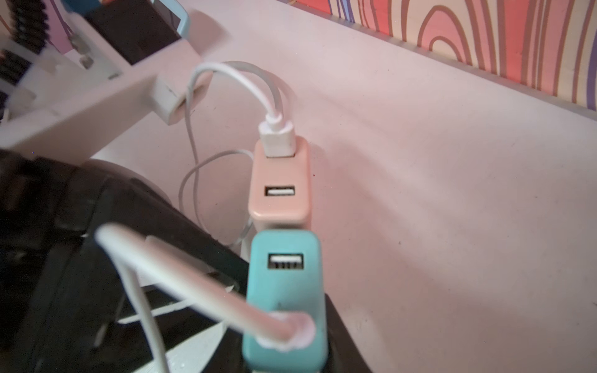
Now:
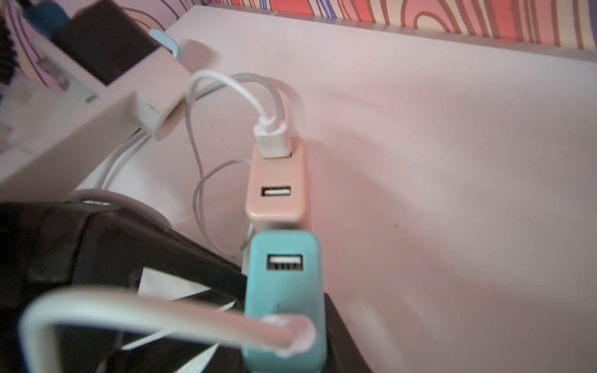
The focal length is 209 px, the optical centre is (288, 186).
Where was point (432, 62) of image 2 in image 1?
[443, 87]
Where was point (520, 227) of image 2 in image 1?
[510, 261]
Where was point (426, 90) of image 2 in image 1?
[435, 114]
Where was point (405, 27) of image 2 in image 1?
[420, 48]
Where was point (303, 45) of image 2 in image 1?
[319, 43]
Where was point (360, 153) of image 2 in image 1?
[367, 164]
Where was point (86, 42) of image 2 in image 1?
moved
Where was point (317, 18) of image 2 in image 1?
[335, 18]
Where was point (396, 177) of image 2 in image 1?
[400, 195]
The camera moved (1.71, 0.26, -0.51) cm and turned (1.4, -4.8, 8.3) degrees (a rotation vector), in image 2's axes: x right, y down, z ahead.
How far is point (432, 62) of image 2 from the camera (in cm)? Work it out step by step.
In image 1: (443, 87)
Lens distortion: small, but non-square pixels can throw off triangulation
Depth by eye ≈ 19.0 cm
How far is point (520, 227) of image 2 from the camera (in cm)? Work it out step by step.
In image 1: (510, 261)
Lens distortion: small
Without the rotation = (510, 261) rotated by (-1.4, 4.8, -8.3) degrees = (563, 237)
Disparity in x = 563 - 520 = 43 px
Pixels from centre = 563 - 288 = 275 px
Depth = (focal length × move right - pixels from centre × move ahead) / disparity = (209 × 1.71 - 275 × (-0.51)) / 43 = (357.39 - (-140.25)) / 43 = 497.64 / 43 = 11.6 cm
